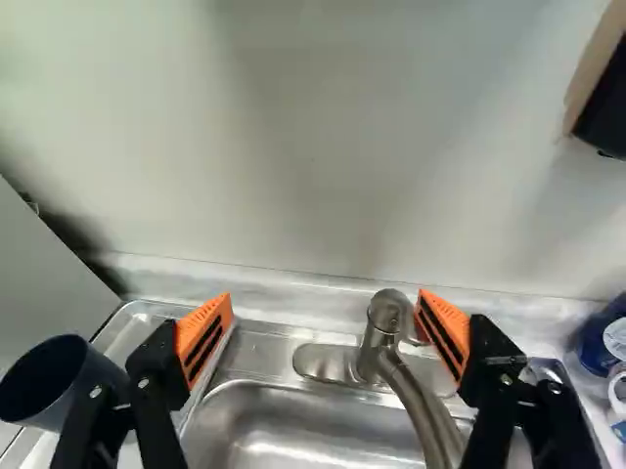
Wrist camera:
1. How far back from the lens is pixel x=116, y=199?
A. 36.3 centimetres
B. 72.0 centimetres
C. 142.8 centimetres
A
2. Not the pixel distance, the real one: how far is pixel x=578, y=147 from pixel x=126, y=54?
A. 178.3 centimetres
B. 112.8 centimetres
C. 71.3 centimetres
D. 45.1 centimetres
D
3. Let me know the depth of pixel x=126, y=54.
A. 22.5 centimetres
B. 16.0 centimetres
A
